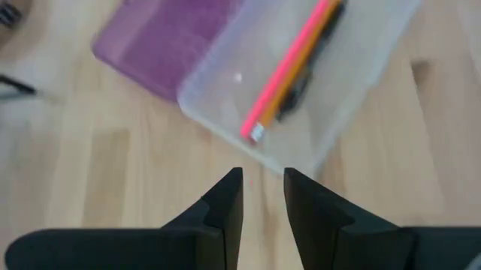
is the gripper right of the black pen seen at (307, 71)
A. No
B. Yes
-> A. No
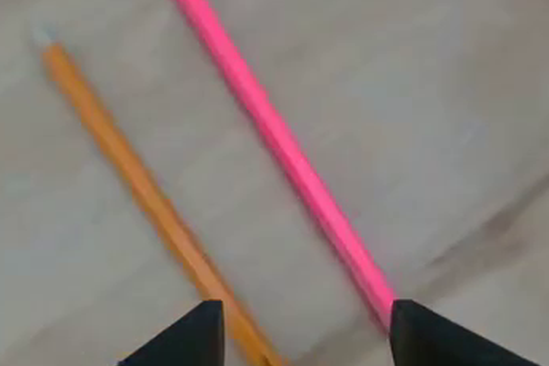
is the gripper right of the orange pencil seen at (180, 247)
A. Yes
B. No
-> A. Yes
